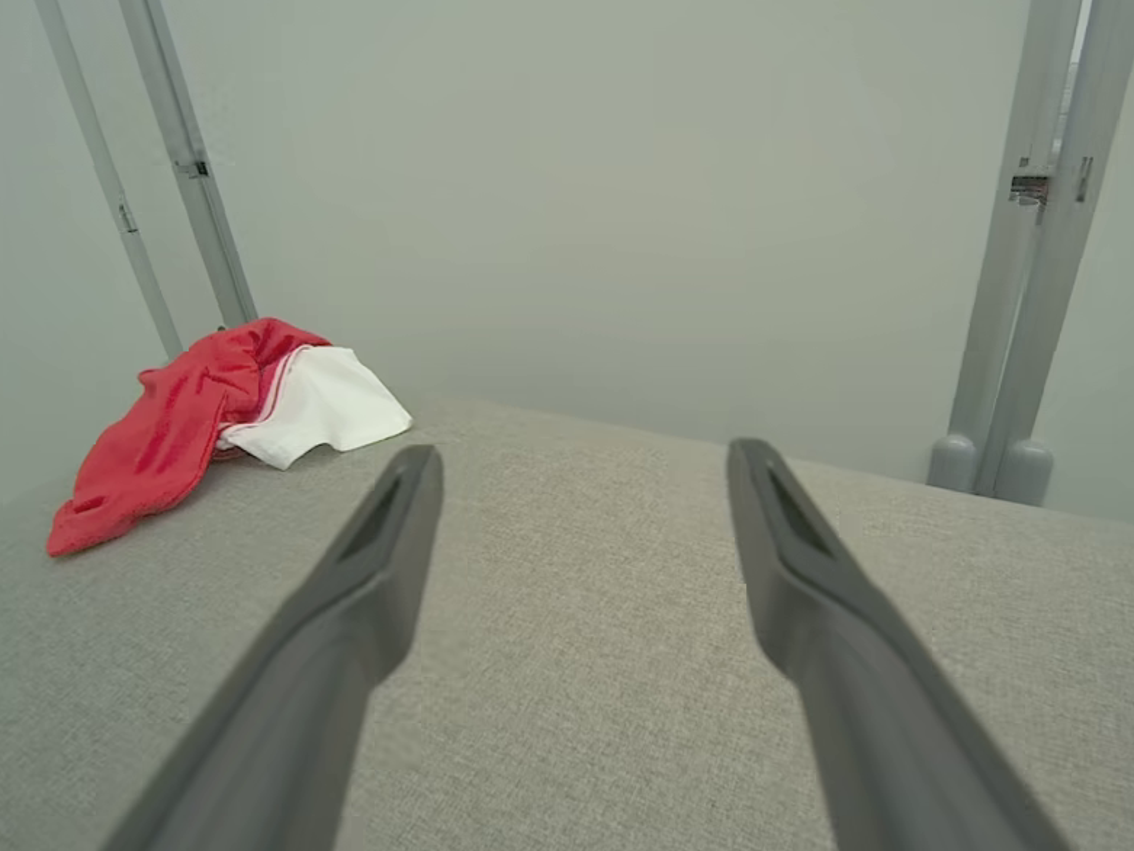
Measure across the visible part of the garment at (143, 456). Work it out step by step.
Physical size: about 23.1 cm
Opposite edges: (52, 554), (272, 318)
Size in the image = sqrt((272 - 52)^2 + (554 - 318)^2) = 323 px
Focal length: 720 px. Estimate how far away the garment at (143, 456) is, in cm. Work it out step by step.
Distance from the camera = focal length * physical size / size in the image = 720 * 23.1 / 323 = 51.5 cm
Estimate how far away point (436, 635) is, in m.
0.326
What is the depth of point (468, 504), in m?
0.415
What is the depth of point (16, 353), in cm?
77.0
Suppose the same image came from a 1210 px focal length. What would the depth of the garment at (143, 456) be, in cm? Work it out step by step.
Distance from the camera = focal length * physical size / size in the image = 1210 * 23.1 / 323 = 86.5 cm
